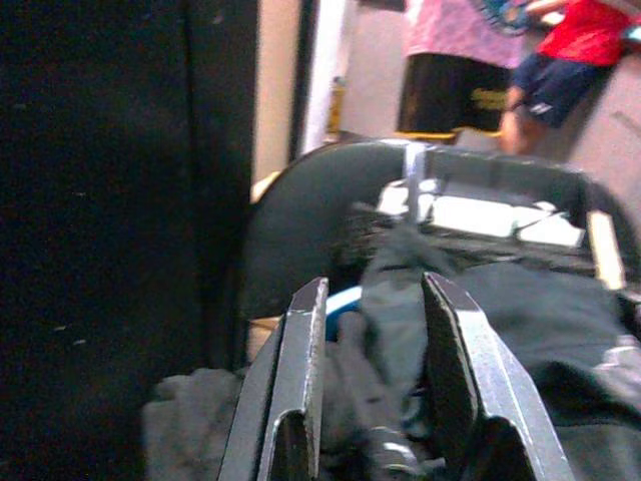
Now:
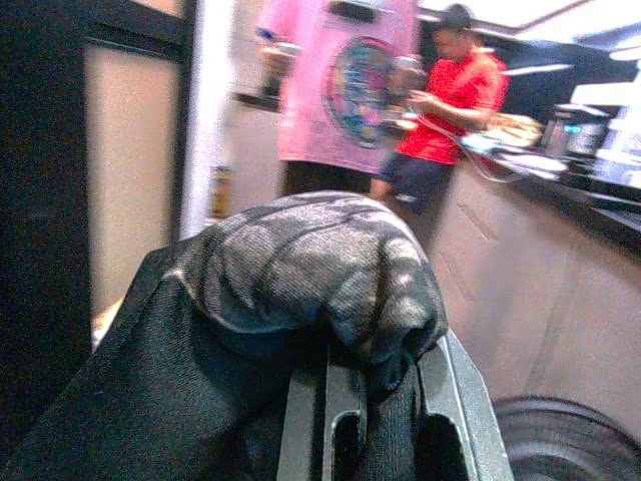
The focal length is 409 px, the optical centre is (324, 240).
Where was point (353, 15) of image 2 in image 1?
out of view
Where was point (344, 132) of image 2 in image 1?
[482, 16]
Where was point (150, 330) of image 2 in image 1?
moved
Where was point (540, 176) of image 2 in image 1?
out of view
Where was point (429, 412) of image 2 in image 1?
on the gripper
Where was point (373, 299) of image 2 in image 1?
moved
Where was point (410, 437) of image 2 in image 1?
on the gripper
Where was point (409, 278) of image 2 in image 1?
moved
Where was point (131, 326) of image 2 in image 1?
on the gripper
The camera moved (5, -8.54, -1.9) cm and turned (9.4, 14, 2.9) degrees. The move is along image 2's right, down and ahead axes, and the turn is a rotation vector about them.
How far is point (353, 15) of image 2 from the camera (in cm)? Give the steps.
In image 1: out of view, so can't triangulate
Depth by eye ≈ 109.9 cm
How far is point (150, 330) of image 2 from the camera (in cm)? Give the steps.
In image 1: it moved, so can't triangulate
Depth by eye ≈ 8.7 cm
